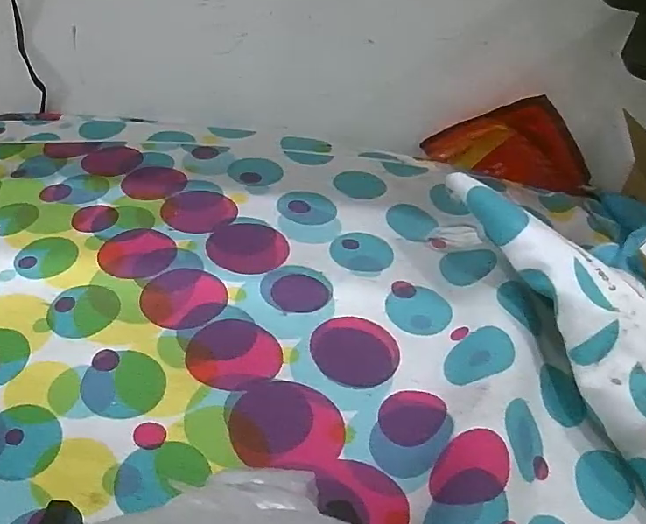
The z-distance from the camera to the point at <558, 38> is 24.0 cm.
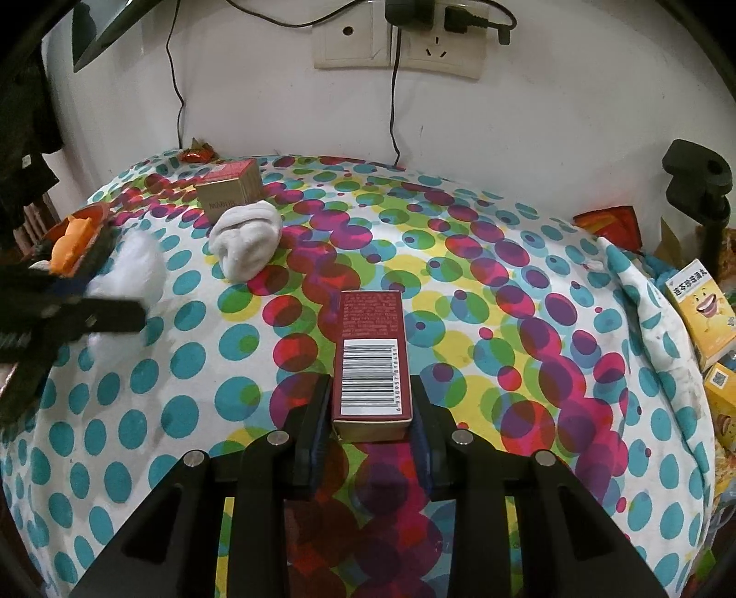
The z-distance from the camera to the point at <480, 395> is 12.6 cm.
